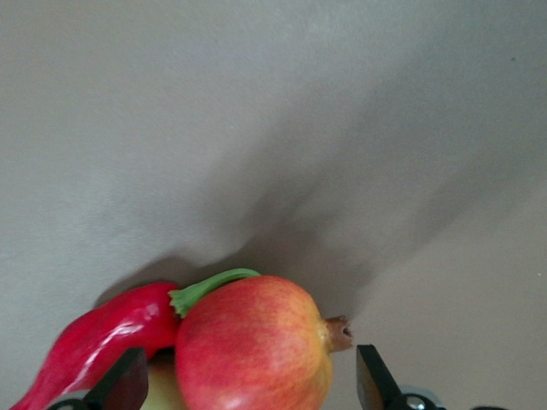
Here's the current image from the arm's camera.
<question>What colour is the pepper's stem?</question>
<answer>Green</answer>
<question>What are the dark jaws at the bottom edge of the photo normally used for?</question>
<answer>Gripping and holding objects</answer>
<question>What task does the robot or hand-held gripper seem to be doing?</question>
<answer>It seems to be picking up or placing fruit and vegetables on a plain surface.</answer>
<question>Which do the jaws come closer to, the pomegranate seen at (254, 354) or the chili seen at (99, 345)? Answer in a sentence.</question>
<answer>The hand is nearer to either the pomegranate seen at (254, 354) or the chili seen at (99, 345), and that one is the pomegranate.</answer>
